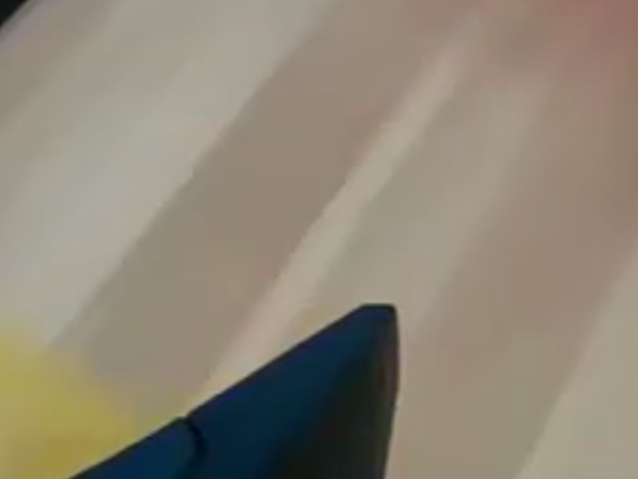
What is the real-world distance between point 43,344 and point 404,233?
11.4cm

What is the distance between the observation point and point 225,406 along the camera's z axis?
0.267ft

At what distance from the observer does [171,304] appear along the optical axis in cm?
30.1

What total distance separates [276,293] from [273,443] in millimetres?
224

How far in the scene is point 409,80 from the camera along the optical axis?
32.4 centimetres

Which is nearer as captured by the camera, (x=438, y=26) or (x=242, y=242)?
(x=242, y=242)

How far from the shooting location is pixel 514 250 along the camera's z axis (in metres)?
0.289

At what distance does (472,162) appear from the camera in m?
0.305

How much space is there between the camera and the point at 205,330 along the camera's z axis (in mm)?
295

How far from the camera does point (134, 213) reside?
0.317 m

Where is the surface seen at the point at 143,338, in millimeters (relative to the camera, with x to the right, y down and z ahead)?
(-51, 30, 297)

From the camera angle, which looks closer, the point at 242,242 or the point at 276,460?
the point at 276,460

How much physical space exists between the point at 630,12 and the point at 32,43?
0.219 m

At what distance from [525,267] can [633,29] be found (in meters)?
0.104

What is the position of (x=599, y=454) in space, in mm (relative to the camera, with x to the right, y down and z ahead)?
(80, 62, 257)

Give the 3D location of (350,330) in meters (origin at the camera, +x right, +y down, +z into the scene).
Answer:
(0.004, 0.010, 0.099)

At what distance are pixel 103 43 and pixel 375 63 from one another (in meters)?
0.099

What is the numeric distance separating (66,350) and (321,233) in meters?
0.083

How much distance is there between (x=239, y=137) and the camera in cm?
32.4

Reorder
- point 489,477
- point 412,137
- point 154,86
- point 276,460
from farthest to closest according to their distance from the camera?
point 154,86 > point 412,137 > point 489,477 > point 276,460

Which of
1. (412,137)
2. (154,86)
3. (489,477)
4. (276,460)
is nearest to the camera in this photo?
(276,460)

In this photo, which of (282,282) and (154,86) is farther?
(154,86)

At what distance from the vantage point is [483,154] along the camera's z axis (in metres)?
0.306
